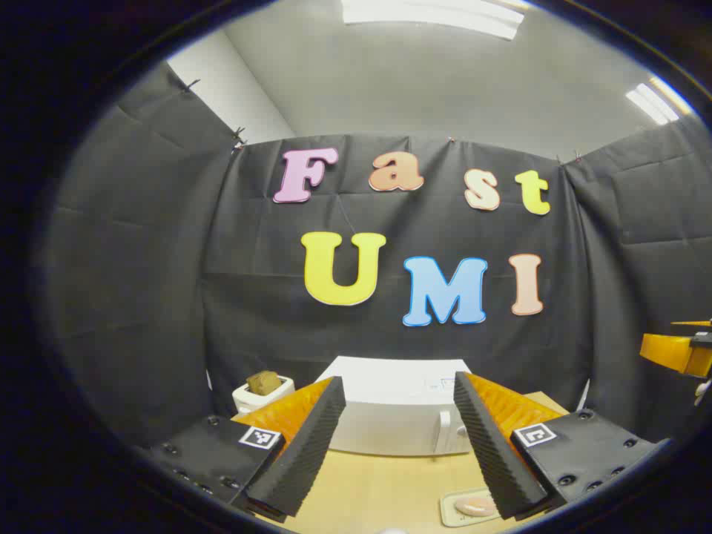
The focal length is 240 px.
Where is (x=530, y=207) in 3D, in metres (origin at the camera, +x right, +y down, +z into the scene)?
(0.881, -0.365, 0.940)

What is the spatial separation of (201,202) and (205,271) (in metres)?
0.354

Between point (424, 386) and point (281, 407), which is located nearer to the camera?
point (281, 407)

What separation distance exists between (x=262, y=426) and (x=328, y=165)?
3.965ft

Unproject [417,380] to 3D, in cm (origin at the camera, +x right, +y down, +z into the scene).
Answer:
(15.6, 35.6, 56.4)

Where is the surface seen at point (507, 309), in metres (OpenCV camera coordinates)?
(0.673, 0.219, 0.888)

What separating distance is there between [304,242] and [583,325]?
4.715ft

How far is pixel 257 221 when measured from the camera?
3.341 feet

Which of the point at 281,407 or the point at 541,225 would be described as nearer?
the point at 281,407

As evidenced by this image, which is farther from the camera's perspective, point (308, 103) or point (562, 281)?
point (308, 103)

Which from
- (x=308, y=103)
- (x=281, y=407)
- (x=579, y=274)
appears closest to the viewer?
(x=281, y=407)

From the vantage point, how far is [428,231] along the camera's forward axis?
985mm

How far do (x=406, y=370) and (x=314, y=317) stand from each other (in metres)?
0.457

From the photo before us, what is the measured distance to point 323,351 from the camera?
92.4cm

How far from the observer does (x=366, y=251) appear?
3.244ft

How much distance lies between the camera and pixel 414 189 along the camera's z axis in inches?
40.18

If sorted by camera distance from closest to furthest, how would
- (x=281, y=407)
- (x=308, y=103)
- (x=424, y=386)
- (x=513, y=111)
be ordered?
(x=281, y=407) → (x=424, y=386) → (x=513, y=111) → (x=308, y=103)

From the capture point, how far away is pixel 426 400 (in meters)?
0.452

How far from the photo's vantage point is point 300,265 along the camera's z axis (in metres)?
0.983

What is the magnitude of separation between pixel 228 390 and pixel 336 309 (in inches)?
29.63

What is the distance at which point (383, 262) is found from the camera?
0.984m

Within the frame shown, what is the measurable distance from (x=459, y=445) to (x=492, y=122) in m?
2.697

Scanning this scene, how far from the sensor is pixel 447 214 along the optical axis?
98.4cm
